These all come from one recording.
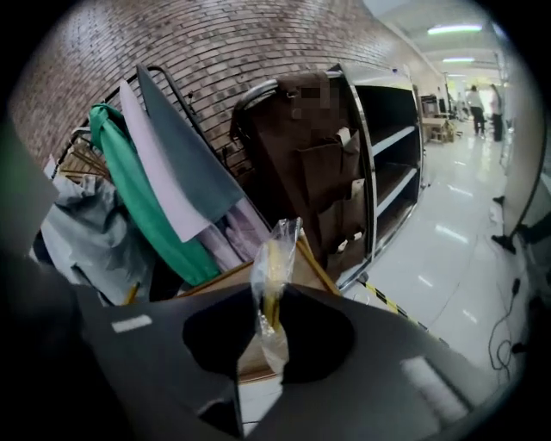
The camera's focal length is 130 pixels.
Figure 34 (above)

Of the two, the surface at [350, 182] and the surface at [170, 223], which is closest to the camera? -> surface at [170, 223]
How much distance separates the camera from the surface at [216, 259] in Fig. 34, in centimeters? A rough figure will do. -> 47
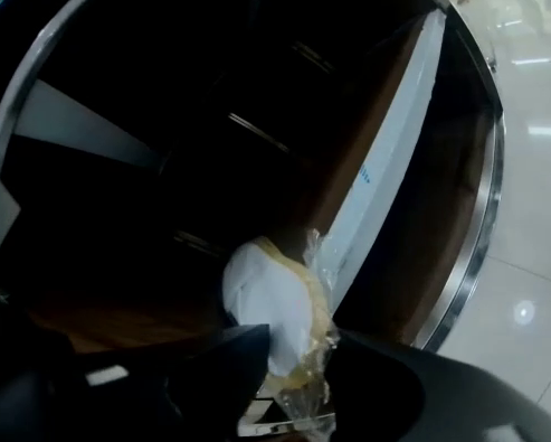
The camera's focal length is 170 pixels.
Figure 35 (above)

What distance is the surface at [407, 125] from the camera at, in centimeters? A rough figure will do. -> 14
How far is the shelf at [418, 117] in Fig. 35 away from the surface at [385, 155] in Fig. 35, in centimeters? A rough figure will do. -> 9
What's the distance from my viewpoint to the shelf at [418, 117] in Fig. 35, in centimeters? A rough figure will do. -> 15
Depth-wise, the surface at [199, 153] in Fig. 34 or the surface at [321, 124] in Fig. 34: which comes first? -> surface at [199, 153] in Fig. 34
